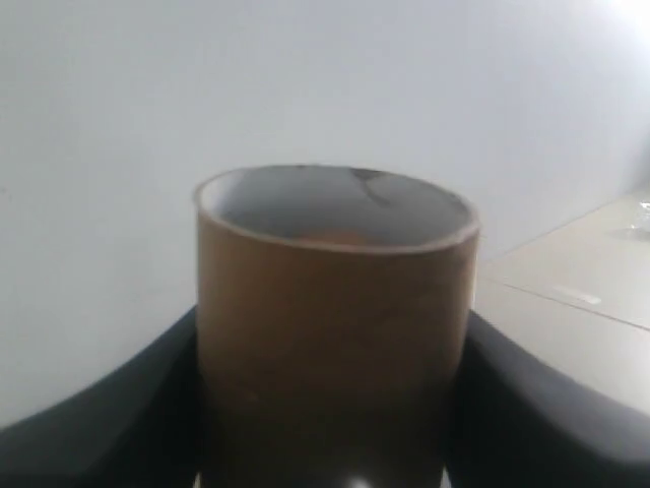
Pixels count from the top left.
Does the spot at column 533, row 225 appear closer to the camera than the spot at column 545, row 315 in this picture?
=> No
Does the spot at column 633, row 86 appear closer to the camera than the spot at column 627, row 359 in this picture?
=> No
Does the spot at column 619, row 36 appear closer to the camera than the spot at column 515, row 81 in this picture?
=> No
